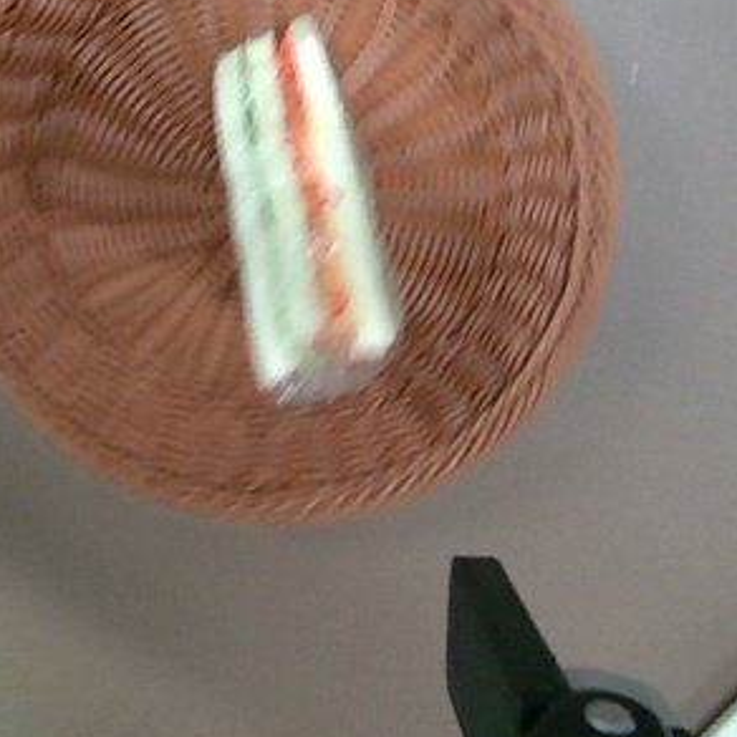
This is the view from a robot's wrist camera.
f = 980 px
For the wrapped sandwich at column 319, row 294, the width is 2 inches.
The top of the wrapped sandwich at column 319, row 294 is 5 inches above the tabletop.
